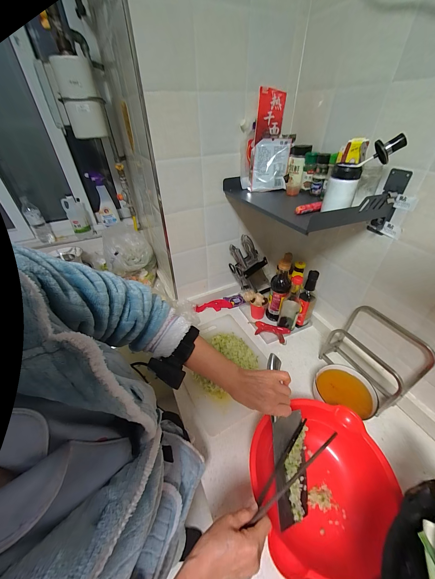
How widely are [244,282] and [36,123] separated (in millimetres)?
1144

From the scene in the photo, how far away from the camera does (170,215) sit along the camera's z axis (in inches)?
28.92

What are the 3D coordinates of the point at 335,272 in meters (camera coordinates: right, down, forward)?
(0.396, -0.056, 0.748)

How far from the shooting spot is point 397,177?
526 millimetres

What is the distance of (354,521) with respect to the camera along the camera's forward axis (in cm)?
46.7

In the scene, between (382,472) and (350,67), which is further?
(350,67)

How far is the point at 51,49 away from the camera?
0.735m

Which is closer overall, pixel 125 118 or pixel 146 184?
pixel 125 118

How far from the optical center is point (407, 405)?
627mm

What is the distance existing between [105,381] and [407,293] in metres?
0.698

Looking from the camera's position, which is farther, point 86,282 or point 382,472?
point 382,472

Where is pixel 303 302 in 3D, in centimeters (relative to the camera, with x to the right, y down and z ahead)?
(31.1, 4.8, 80.7)

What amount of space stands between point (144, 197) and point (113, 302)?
996 millimetres

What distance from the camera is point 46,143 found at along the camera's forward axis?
1012 millimetres

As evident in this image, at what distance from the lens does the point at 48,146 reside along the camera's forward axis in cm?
102.0

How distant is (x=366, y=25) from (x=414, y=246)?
0.528 metres

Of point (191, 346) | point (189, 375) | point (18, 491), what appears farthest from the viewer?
point (189, 375)

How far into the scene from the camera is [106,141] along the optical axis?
3.019ft

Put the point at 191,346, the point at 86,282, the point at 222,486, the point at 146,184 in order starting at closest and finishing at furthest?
the point at 86,282
the point at 191,346
the point at 222,486
the point at 146,184

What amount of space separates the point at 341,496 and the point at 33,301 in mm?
695

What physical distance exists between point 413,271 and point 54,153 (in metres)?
1.446

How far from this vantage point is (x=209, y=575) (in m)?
0.292

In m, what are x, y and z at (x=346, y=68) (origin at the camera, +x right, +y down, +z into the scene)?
(0.334, -0.574, 0.578)
